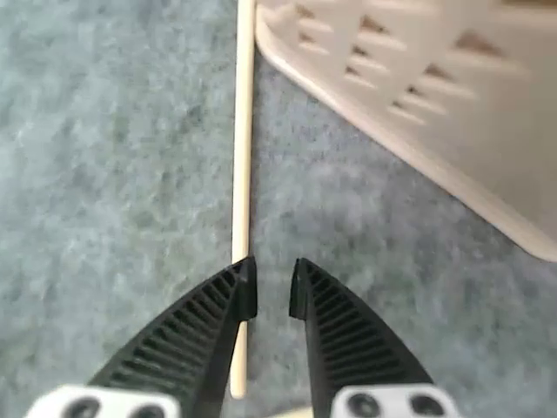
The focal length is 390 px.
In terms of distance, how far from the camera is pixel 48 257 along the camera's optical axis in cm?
15.1

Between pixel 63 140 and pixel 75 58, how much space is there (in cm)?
3.1

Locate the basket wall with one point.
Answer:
(418,96)

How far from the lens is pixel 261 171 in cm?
14.5

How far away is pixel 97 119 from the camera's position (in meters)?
0.15

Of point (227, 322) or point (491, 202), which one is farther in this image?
point (491, 202)

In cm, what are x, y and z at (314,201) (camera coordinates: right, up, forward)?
(1.5, 0.1, 14.4)

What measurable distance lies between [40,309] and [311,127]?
0.12 m

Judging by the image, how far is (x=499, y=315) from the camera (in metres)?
0.14

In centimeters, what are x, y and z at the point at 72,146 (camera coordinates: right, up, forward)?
(-7.6, 2.2, 15.0)

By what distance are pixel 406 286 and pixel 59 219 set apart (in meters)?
0.13

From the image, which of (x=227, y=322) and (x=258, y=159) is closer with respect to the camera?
(x=227, y=322)

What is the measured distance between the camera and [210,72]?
0.475 feet

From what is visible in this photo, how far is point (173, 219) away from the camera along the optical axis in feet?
0.48

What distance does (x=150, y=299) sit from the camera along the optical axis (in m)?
0.15

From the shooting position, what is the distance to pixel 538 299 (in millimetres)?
141
